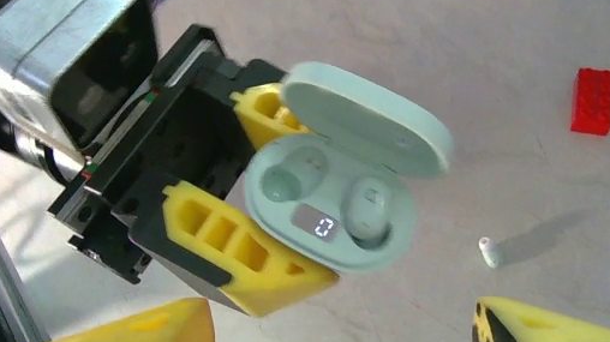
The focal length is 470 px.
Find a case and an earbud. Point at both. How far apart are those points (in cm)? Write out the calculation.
Case: pixel (374, 133), depth ≈ 15.6 cm
Earbud: pixel (366, 214), depth ≈ 15.5 cm
Difference across the image ≈ 2.6 cm
Depth difference = 15.6 - 15.5 = 0.1 cm
Distance = sqrt(difference across the image^2 + depth difference^2) = sqrt(2.6^2 + 0.1^2) = 2.6 cm
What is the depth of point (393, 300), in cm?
39.4
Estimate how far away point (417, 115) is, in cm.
13.9
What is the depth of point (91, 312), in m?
0.435
